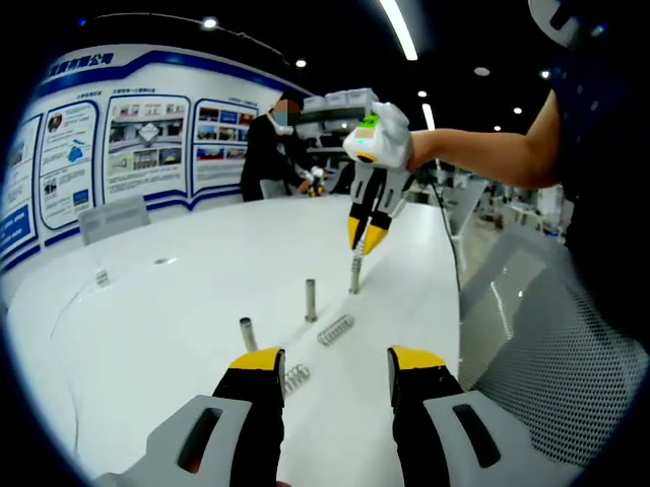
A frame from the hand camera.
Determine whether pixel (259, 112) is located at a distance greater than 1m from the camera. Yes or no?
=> Yes.
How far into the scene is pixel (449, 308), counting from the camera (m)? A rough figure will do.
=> About 0.30m.
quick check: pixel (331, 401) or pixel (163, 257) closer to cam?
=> Pixel (331, 401).
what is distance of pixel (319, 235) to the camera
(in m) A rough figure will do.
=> About 0.63m.
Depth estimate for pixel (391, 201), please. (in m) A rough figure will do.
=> About 0.27m.
